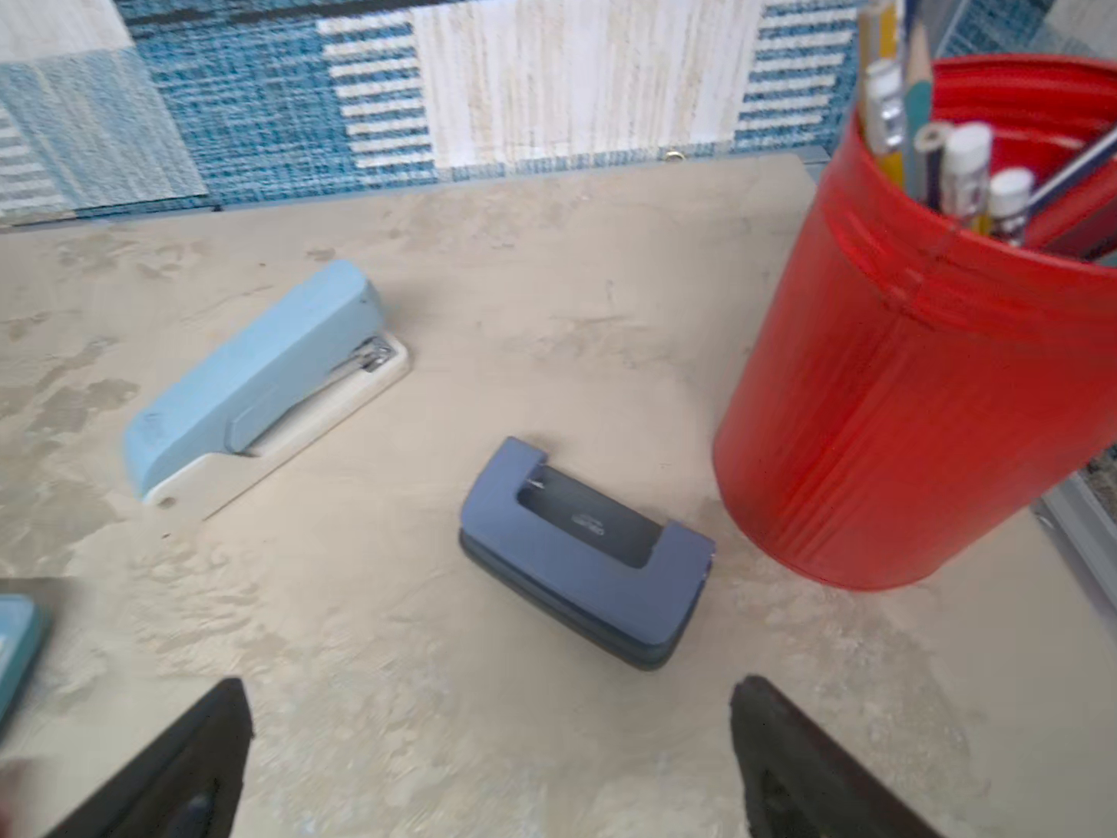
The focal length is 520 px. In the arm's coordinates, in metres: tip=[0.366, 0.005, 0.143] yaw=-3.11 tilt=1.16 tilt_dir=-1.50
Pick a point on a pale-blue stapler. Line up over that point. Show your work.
Pale-blue stapler: pixel (312, 359)
Where the gripper would land: (525, 803)
Gap right in the image ≈ -0.102 m
Gap up in the image ≈ 0.172 m
Image right, in the arm's axes = (cos(yaw), sin(yaw)) = (cos(-3.11), sin(-3.11)) = (-1.000, -0.032)
Image up, in the arm's axes = (-sin(yaw), cos(yaw)) = (0.032, -1.000)
Move = gap right × image right + gap up × image up = -0.102 × (-1.000, -0.032) + 0.172 × (0.032, -1.000) = (0.108, -0.169) m
Goal = tip + move = (0.366, 0.005) + (0.108, -0.169) = (0.474, -0.164) m
Distance to move = √(0.108² + (-0.169)²) = 0.201 m
Already lined up (within 0.02 m)? 0.201 ≥ 0.02, so no
